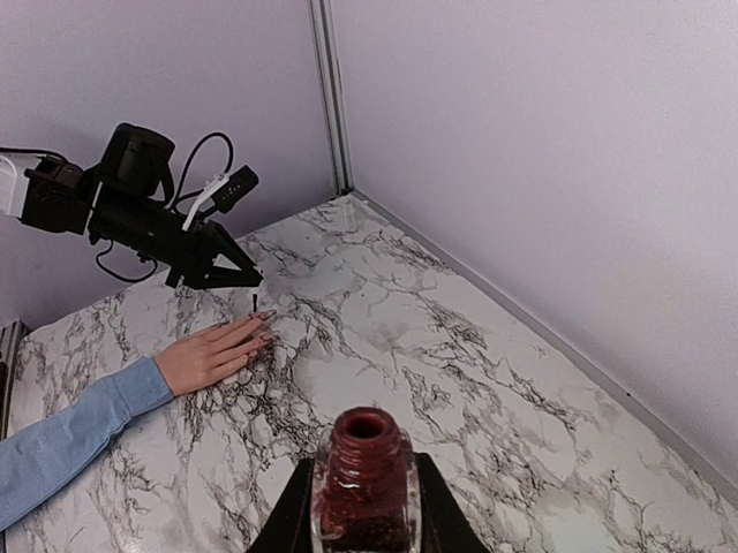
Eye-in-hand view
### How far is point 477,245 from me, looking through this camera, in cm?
Its depth is about 54.4cm.

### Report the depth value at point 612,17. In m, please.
That's 0.241m.

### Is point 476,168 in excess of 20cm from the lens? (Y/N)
Y

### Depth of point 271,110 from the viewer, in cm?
Close to 67.5cm.

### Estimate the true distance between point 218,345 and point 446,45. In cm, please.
They're about 46.4cm apart.

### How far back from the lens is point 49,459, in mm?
329mm.

